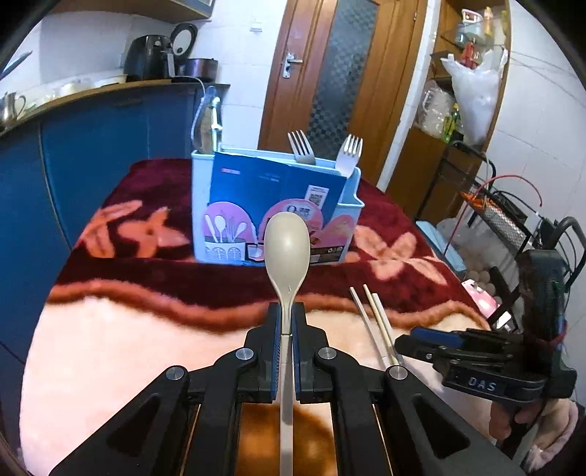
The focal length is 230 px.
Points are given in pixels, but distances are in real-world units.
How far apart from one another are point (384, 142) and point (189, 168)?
131.8 cm

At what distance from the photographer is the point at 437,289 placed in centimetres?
26.8

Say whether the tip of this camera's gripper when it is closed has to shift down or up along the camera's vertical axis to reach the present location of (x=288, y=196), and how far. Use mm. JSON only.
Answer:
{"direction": "up", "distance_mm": 83}

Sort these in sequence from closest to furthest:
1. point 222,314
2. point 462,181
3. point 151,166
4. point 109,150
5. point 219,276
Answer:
point 222,314
point 219,276
point 151,166
point 462,181
point 109,150

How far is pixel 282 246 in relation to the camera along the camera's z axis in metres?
0.126

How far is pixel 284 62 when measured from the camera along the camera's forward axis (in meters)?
1.018

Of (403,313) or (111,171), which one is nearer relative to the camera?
(403,313)

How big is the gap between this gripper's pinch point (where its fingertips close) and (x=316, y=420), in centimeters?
9.3

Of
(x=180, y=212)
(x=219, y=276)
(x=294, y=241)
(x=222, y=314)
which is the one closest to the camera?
(x=294, y=241)

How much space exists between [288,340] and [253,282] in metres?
0.123

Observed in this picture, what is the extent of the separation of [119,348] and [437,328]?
32.8 cm

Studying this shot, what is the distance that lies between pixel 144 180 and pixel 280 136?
118.0 centimetres

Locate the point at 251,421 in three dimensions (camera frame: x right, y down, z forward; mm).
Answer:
(-26, 120, 124)

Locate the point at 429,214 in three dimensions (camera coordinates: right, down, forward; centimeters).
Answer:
(52.8, -13.4, 71.9)

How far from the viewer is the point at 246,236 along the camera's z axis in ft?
0.710

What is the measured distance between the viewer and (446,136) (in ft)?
2.662

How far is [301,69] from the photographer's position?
1.035 metres

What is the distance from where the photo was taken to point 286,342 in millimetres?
106

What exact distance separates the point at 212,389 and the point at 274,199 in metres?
0.165

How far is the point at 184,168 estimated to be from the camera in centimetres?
40.4

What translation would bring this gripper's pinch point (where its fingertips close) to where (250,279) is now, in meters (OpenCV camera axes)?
(-0.038, -0.005, 0.095)

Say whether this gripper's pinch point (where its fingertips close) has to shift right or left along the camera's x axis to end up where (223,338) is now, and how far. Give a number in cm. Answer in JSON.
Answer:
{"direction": "left", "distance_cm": 5.3}

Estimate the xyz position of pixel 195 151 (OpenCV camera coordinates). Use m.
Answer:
(-0.092, -0.098, 0.195)

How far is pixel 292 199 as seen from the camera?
0.199m

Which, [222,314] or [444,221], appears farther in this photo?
[444,221]

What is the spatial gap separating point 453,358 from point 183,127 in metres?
1.215

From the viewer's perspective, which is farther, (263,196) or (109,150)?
(109,150)
